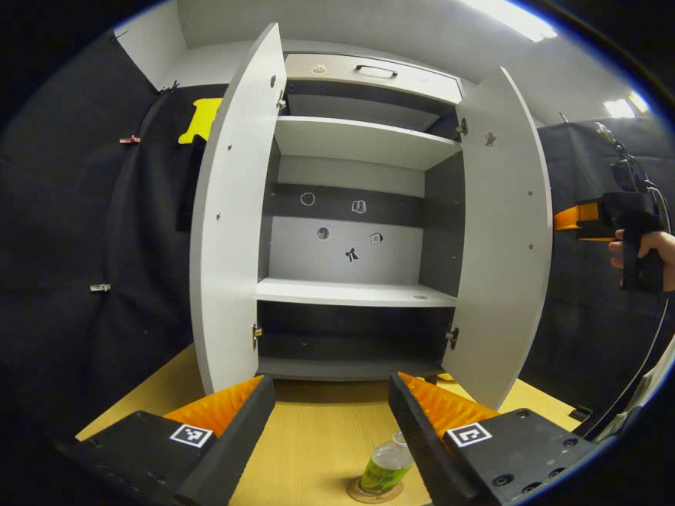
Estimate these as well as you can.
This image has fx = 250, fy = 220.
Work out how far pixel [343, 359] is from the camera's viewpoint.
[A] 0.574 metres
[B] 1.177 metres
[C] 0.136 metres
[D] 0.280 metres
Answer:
[A] 0.574 metres
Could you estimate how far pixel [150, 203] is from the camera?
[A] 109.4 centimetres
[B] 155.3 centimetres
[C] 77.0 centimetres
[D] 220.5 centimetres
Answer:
[C] 77.0 centimetres
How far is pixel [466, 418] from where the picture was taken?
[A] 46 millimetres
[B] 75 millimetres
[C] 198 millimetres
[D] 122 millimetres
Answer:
[B] 75 millimetres
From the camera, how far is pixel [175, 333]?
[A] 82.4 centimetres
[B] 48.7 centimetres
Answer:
[A] 82.4 centimetres
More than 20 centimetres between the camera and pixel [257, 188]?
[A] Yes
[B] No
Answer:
[A] Yes
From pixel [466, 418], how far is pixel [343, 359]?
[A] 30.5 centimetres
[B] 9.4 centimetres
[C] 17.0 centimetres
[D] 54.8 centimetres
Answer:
[D] 54.8 centimetres
